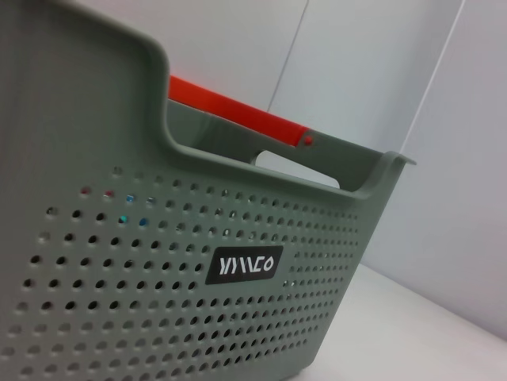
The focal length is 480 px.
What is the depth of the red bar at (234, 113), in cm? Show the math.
True size ≈ 2.3 cm
Edges: (232, 122), (239, 102)
Apparent size = √((239 - 232)² + (122 - 102)²) = 21 px
Depth = focal length × true size / apparent size = 480 × 2.3 / 21 = 52.6 cm
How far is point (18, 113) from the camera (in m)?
0.166
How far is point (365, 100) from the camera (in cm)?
76.1
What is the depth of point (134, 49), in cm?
17.8
